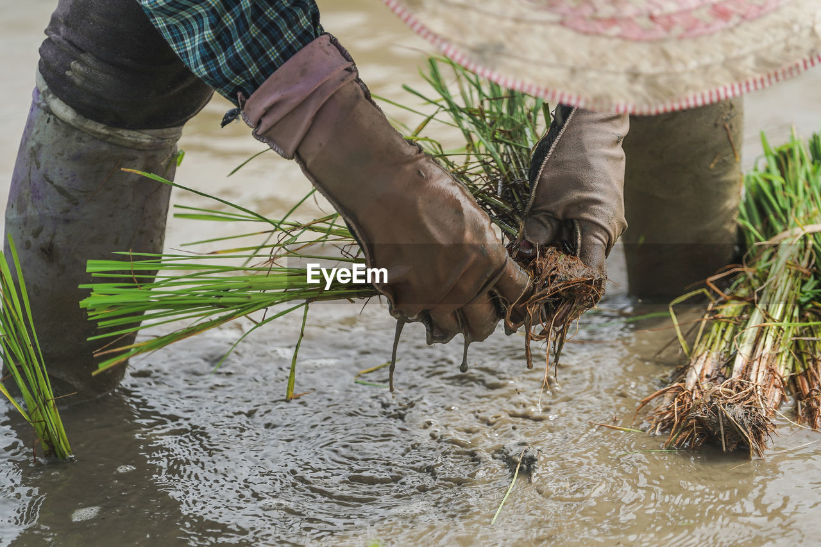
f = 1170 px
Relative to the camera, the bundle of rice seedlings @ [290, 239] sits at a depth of 0.999 m.
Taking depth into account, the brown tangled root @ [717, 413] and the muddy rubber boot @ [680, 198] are 0.329 m apart.
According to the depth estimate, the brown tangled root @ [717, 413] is 0.952 m from the camera.
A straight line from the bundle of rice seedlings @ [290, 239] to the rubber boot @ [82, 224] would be 0.182 m long.
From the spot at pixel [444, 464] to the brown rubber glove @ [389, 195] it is 0.265 m.
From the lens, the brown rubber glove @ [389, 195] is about 0.831 m away.
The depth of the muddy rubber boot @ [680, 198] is 1.217 m.
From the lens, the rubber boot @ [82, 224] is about 1.008 m away.
